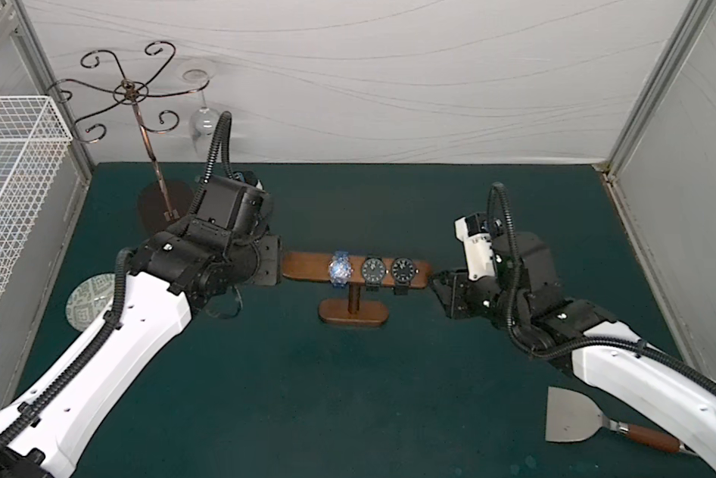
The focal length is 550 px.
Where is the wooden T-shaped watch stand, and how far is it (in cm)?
(297, 265), 88.8 cm
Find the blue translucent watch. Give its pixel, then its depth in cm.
(340, 270), 87.1 cm
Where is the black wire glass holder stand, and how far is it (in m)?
(168, 207), 1.113 m
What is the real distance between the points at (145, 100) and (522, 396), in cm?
78.3
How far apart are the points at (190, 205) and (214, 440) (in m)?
0.485
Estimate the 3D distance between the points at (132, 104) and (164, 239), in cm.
43.5
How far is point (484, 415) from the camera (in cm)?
89.4
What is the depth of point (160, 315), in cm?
50.4
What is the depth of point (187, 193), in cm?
117.1
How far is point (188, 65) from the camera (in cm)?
92.6
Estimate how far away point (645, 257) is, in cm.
114.8
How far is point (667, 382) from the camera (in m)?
0.517
